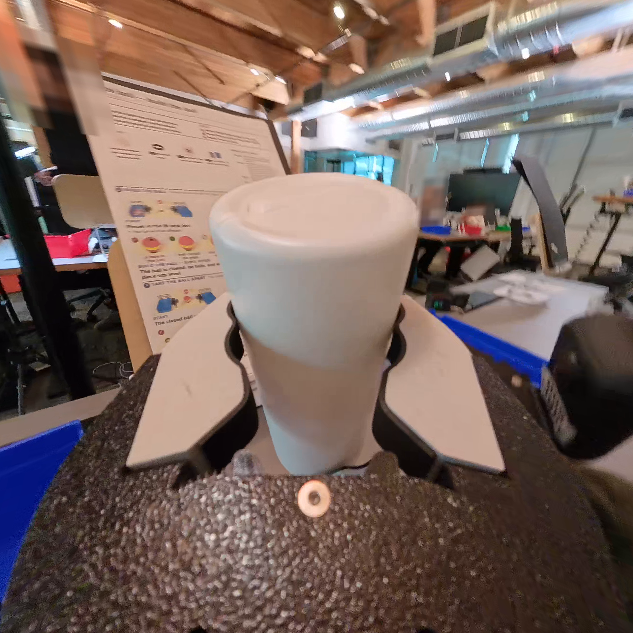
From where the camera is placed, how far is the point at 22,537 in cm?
27.6

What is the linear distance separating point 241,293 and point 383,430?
0.199 feet

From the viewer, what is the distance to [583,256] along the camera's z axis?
157.35 inches

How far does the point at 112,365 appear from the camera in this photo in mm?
1694

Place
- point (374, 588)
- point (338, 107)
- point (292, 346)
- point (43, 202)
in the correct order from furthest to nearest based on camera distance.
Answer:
1. point (338, 107)
2. point (43, 202)
3. point (292, 346)
4. point (374, 588)

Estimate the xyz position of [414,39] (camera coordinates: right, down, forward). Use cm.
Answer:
(142.0, -403.1, 385.9)

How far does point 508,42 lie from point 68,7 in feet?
18.677

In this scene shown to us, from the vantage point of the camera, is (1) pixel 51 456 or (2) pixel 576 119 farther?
(2) pixel 576 119

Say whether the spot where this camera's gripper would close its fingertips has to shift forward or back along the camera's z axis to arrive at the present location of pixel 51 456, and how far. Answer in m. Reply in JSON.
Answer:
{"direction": "forward", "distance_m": 0.139}

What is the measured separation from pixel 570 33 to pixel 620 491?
13.829 feet

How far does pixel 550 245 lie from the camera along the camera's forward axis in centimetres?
96.5

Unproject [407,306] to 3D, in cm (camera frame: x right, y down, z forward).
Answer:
(3.8, -0.4, 11.2)

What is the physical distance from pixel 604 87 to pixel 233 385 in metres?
6.858

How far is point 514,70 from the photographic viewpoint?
452.1 cm

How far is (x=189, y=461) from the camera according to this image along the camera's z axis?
0.060 m

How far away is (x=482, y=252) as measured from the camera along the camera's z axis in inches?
152.17

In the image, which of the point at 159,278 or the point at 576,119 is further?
the point at 576,119

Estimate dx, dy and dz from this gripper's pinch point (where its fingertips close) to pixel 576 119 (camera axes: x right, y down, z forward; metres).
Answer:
(4.856, -3.673, 4.823)

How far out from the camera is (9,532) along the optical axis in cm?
27.3

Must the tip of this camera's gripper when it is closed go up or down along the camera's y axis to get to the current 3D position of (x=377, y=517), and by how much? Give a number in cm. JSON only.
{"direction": "down", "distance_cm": 4.6}

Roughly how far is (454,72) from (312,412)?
4740mm

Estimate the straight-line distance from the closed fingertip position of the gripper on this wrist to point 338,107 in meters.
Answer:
6.094

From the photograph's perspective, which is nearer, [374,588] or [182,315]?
[374,588]

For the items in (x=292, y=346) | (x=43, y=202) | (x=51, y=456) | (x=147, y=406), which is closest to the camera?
(x=147, y=406)

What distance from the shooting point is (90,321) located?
218.7 cm

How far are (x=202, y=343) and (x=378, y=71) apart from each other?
5.226 m

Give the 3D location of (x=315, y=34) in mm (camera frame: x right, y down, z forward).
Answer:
(-17, -4126, 3885)
